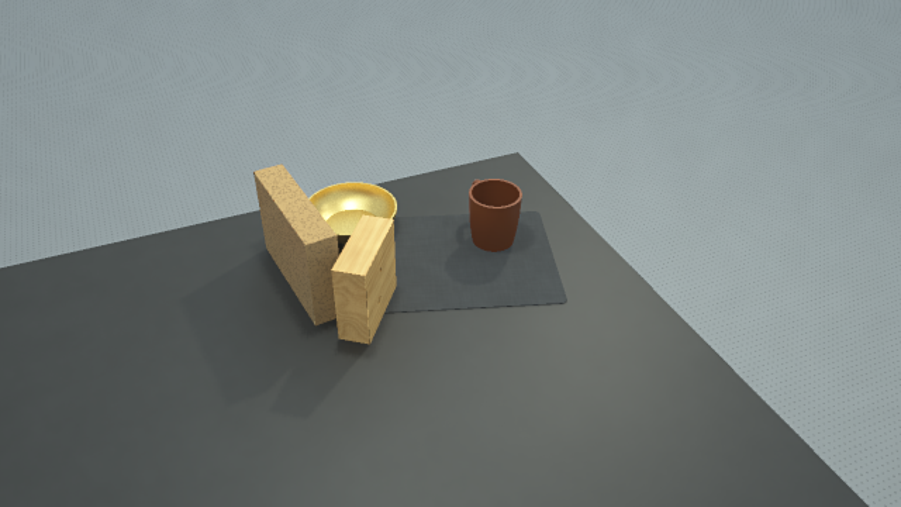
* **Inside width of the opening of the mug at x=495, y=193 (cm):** 6.8
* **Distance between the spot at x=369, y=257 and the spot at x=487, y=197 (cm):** 27.2
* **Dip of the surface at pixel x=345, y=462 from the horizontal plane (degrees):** 0
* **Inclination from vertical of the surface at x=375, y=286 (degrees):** 0
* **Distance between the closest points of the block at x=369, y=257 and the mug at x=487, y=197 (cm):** 13.7
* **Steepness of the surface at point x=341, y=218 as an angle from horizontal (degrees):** 1
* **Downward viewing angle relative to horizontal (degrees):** 38
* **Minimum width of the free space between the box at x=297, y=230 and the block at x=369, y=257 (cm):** 0.8
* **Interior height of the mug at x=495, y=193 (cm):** 7.5
